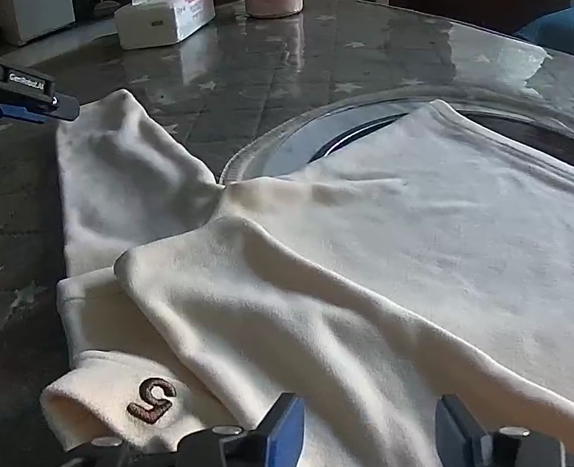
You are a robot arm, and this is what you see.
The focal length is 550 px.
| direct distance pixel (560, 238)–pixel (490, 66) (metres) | 0.31 |
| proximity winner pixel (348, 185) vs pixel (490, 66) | pixel (348, 185) |
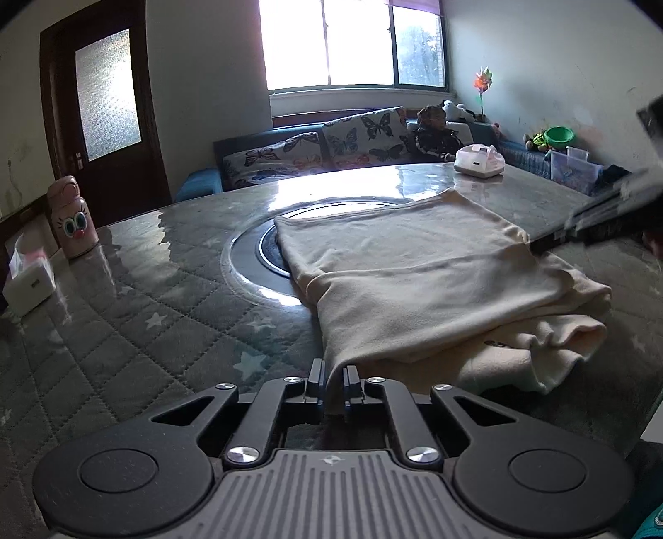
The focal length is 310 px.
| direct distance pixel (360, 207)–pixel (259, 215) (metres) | 0.16 |
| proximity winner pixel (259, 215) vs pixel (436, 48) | pixel (259, 215) |
